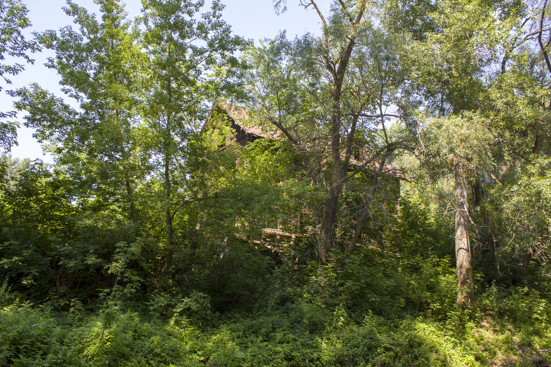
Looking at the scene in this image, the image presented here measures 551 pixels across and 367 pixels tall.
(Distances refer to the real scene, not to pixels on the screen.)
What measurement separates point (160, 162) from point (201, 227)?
2489mm

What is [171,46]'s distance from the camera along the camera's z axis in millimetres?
10414

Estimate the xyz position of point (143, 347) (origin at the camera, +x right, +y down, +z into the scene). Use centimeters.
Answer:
(-269, 334, 641)

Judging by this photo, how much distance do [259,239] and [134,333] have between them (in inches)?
246

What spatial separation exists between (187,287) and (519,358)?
953 cm

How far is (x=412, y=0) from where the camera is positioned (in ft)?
48.2

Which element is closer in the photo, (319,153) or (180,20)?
(180,20)

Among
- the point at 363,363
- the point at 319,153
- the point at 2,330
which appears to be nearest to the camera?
the point at 2,330

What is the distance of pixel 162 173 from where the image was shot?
10352 mm

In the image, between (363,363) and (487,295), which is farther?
(487,295)

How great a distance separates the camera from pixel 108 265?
7906 mm

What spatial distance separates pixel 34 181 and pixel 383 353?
1105cm

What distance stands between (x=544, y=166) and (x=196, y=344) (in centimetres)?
1287

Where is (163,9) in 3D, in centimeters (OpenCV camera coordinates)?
(-360, -557, 1009)

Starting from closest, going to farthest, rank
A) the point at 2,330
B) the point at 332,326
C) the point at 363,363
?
1. the point at 2,330
2. the point at 363,363
3. the point at 332,326

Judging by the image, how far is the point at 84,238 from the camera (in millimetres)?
9273

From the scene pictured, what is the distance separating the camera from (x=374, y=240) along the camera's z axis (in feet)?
51.8

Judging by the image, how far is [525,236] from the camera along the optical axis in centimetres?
1068

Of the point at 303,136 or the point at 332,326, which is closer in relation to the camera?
the point at 332,326

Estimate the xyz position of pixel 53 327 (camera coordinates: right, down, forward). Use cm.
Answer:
(-424, 276, 602)

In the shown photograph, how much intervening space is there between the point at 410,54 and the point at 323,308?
10.1 meters

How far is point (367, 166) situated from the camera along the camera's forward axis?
13.2 meters

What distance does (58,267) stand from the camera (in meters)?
9.48
